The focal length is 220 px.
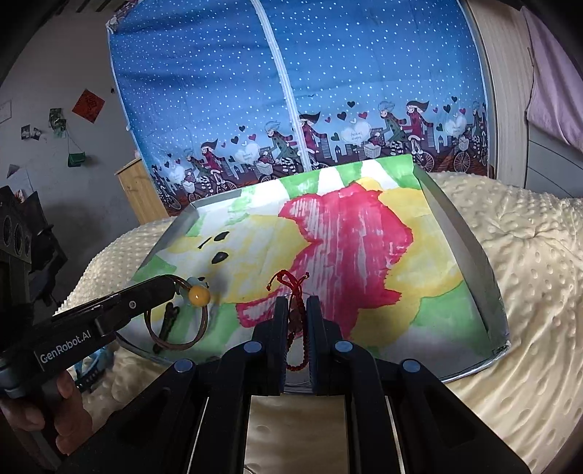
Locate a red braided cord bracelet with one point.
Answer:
(297, 328)

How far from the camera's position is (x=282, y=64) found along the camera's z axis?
545 mm

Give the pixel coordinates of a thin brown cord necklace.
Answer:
(182, 341)

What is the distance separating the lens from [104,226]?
157.0cm

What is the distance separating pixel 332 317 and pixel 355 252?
71mm

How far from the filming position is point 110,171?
1.567 meters

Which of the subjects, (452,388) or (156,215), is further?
(156,215)

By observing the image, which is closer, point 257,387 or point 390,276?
point 257,387

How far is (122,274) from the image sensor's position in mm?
303

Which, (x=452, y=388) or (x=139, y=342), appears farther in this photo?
(x=139, y=342)

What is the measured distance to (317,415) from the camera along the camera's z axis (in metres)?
0.106

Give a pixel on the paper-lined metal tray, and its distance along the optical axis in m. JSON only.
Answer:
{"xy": [463, 233], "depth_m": 0.145}

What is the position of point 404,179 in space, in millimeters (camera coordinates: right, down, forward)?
(138, -83, 245)

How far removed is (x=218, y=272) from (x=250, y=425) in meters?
0.162

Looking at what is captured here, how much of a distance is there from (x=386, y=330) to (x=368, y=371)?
87 millimetres

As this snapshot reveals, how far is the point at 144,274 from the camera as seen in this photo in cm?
24.3

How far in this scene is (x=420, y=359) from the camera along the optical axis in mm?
112

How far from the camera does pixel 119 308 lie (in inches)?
3.61

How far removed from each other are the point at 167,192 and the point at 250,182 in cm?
45.9

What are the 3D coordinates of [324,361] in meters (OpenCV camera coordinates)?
(0.011, 0.041, 0.072)
